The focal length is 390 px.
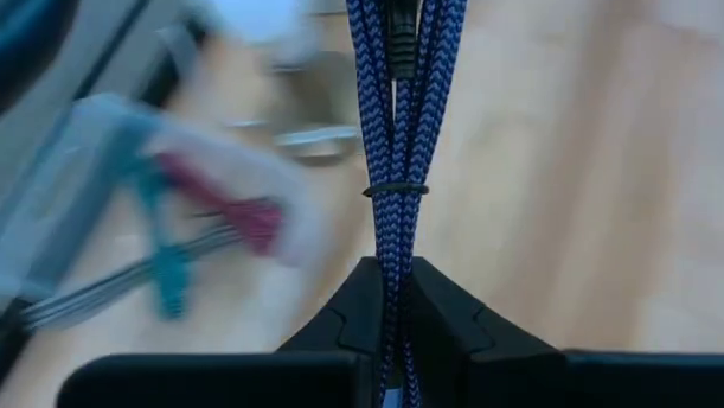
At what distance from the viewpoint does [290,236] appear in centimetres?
28.4

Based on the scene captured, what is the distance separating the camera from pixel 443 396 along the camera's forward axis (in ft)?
0.226

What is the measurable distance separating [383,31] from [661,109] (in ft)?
0.873

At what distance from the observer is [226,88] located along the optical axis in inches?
13.63

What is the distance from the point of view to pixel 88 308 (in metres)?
0.296

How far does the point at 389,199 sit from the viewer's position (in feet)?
0.305

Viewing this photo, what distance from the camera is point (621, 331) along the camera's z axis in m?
0.224

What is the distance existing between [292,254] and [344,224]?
0.044 metres

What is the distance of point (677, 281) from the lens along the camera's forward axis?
0.746ft

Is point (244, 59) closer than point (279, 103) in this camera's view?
No

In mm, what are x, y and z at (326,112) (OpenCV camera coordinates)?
(-27, -71, 297)

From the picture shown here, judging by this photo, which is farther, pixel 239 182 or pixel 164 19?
pixel 164 19

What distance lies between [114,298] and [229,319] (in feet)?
0.335

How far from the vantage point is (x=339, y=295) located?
80 millimetres

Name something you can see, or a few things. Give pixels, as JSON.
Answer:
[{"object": "cable", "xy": [391, 136]}]

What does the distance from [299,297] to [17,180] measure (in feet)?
1.064

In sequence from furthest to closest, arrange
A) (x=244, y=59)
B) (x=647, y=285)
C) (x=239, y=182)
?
(x=244, y=59)
(x=239, y=182)
(x=647, y=285)

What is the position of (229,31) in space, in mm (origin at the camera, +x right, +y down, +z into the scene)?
(-70, -91, 202)
